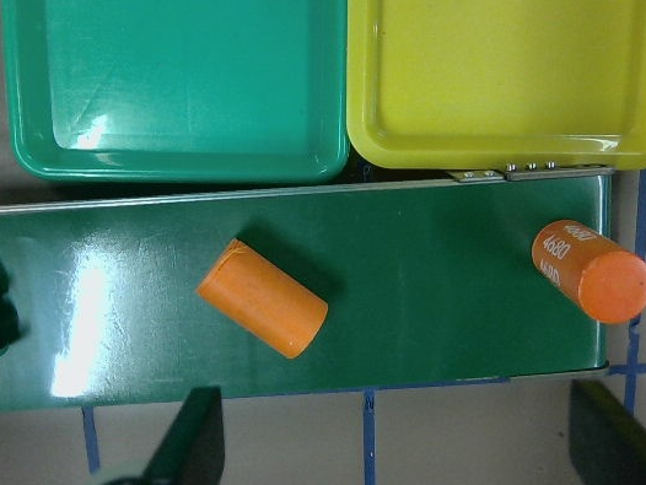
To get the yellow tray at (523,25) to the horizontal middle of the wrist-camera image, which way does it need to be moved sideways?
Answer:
Left.
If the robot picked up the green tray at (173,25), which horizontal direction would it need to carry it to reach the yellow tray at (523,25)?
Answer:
Right.
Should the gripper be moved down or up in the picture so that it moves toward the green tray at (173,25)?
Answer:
Up.
